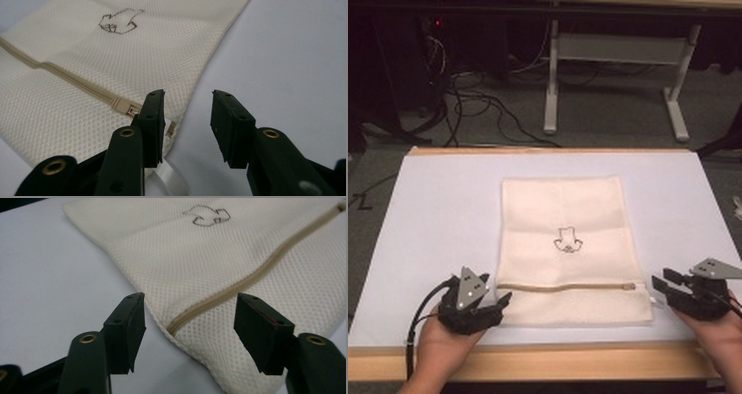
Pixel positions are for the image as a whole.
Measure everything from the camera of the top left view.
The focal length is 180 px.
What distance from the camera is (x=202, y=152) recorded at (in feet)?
0.457

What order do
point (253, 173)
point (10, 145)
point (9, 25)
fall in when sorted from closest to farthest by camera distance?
point (253, 173)
point (10, 145)
point (9, 25)

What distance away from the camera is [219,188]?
124mm

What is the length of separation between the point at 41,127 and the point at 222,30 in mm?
221

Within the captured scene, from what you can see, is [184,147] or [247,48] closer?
[184,147]

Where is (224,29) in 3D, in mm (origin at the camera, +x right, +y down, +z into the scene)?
(66, -86, 221)

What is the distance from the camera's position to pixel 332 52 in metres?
0.187

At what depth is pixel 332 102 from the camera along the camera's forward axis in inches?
6.05

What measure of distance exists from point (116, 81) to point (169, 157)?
9.3 centimetres

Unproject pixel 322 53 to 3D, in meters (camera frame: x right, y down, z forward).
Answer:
(0.160, -0.048, 0.187)

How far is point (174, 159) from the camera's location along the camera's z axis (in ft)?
0.456

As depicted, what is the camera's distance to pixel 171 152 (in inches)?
5.58

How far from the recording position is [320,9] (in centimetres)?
23.2

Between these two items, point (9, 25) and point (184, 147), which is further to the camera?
point (9, 25)

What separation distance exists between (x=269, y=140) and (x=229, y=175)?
0.073 meters

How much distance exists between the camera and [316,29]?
8.27 inches

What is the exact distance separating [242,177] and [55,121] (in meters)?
0.165
